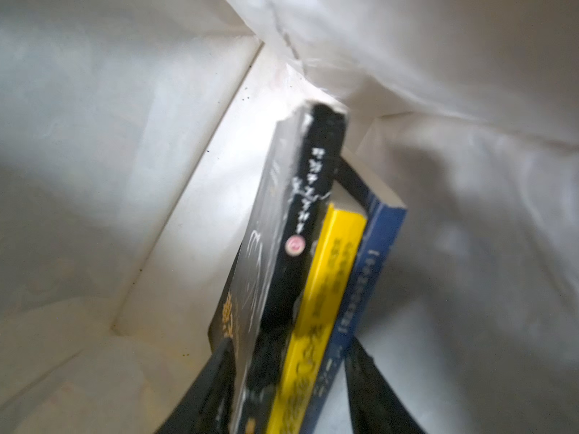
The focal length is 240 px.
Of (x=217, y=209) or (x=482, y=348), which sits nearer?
(x=482, y=348)

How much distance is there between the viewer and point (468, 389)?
0.15 metres

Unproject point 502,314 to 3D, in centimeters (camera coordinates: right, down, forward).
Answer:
(12.3, 5.3, 14.7)

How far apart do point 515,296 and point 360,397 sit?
13.4 centimetres

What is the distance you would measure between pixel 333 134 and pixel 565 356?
0.17 meters

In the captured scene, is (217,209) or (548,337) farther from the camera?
(217,209)

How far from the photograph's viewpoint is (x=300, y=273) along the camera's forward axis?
3.12 inches

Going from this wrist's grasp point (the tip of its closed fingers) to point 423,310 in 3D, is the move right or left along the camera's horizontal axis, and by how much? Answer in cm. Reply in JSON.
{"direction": "right", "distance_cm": 9.4}

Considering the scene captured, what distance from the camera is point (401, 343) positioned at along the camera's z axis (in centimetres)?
17.5

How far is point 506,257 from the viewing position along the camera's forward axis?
15.0cm

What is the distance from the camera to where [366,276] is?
7.7 cm

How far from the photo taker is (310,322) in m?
0.08

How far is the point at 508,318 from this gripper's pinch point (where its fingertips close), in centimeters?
13.7

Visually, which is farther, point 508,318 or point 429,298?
point 429,298

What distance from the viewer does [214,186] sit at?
24.6cm

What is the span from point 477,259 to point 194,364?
0.27 m

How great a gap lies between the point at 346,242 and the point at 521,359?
14.3 centimetres

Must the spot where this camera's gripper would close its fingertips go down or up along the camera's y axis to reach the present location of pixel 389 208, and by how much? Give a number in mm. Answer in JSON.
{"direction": "up", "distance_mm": 51}

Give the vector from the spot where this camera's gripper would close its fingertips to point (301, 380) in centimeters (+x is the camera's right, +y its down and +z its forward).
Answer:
(0.7, 0.3, -1.2)

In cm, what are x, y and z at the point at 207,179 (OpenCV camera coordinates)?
(-8.4, -3.7, 24.6)

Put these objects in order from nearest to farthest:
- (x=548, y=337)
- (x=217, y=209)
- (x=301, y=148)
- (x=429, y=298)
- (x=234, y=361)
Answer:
1. (x=301, y=148)
2. (x=234, y=361)
3. (x=548, y=337)
4. (x=429, y=298)
5. (x=217, y=209)

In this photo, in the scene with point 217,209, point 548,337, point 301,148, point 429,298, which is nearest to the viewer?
point 301,148

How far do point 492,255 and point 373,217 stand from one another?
0.13m

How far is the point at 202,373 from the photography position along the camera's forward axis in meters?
0.08

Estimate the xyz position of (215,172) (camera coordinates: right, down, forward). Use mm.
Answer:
(-75, -43, 243)

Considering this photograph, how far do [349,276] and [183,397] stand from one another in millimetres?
57

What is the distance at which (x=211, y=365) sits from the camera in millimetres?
80
